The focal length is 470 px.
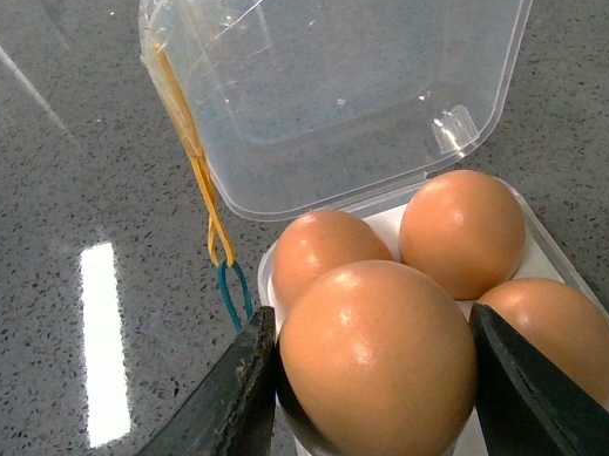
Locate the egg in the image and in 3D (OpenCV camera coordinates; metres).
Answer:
(377,363), at (0.012, 0.023, 0.080)

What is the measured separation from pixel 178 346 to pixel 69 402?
48mm

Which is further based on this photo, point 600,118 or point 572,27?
point 572,27

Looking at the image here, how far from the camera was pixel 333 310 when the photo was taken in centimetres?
8.6

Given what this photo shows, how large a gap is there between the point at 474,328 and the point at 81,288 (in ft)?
0.649

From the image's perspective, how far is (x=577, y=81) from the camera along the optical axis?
0.245 metres

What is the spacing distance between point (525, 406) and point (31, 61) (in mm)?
424

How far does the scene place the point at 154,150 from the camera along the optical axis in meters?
0.278

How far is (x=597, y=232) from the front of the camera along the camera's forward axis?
19.0 cm

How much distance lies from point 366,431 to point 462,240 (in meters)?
0.081

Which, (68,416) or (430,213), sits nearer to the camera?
(430,213)

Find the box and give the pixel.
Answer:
[346, 72]

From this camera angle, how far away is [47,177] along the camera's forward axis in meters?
0.284

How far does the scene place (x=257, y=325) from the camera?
0.091 m

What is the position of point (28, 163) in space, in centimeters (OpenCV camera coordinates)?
(-17.1, -4.0, 29.5)

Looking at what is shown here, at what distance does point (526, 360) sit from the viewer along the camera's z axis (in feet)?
0.255

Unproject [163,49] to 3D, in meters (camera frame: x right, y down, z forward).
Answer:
(-0.033, -0.043, 0.111)

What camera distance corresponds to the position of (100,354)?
8.07 inches

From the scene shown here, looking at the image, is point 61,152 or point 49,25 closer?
point 61,152
